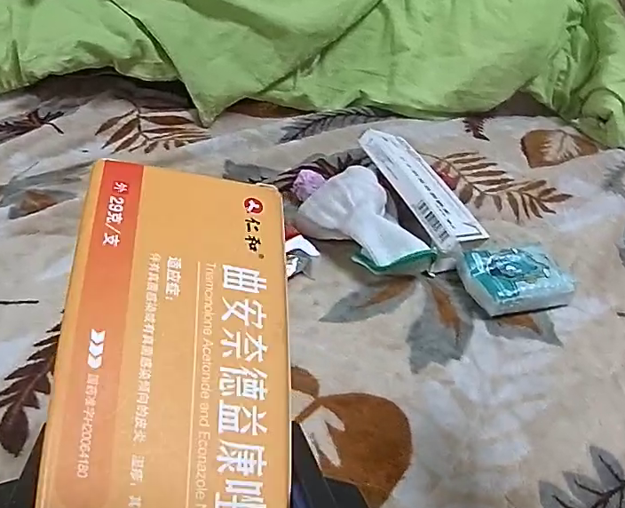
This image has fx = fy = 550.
Can you tell if pixel (x=138, y=501) is closer to the camera than pixel (x=296, y=183)? Reply YES or NO.
YES
How far into the scene is pixel (x=478, y=183), counting from the camera? Roughly is fine.
0.52 m
State how much farther from the camera pixel (x=109, y=31) is than pixel (x=354, y=272). Roughly is fine.
0.17 m
Determine whether pixel (x=537, y=454) or pixel (x=558, y=249) is closer to the camera.
Pixel (x=537, y=454)
Please estimate how far pixel (x=138, y=501) lies from pixel (x=354, y=272). Roughly is fine.
0.30 m
distance from pixel (x=478, y=183) to pixel (x=109, y=31)? Roughly is fine.
0.42 m
